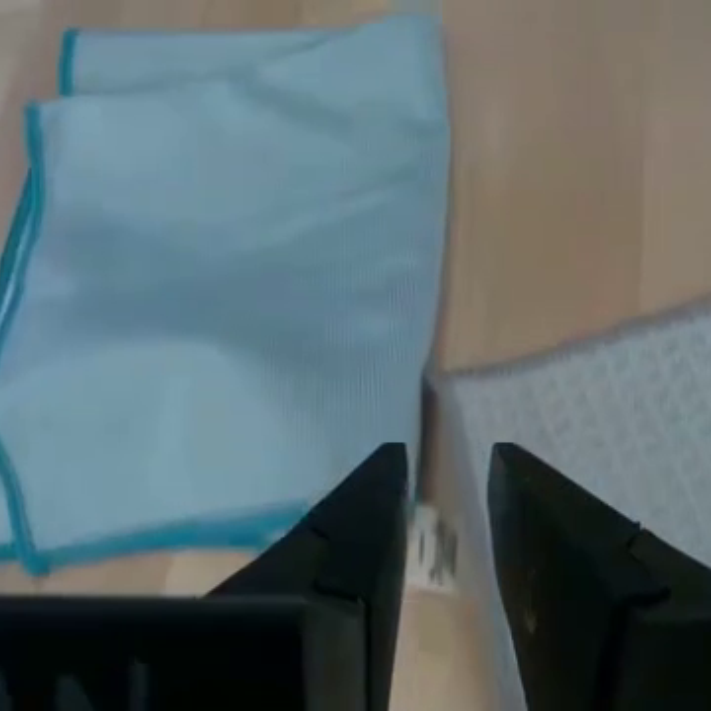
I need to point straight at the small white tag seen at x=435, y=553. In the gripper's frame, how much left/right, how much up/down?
right by 0.1 inches, down by 2.4 inches
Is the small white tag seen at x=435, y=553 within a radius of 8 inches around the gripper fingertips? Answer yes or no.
yes
